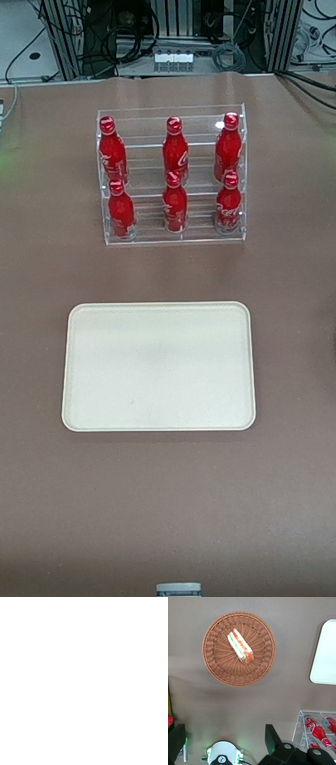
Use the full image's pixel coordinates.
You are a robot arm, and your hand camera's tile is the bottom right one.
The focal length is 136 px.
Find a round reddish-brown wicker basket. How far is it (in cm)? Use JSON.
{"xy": [218, 667], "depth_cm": 59.4}
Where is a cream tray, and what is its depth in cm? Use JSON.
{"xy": [334, 653], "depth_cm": 57.7}
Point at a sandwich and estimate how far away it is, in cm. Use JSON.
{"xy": [241, 646], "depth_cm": 48.2}
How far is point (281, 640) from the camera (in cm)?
57.0
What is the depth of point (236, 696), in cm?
65.7
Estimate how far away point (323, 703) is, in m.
0.654
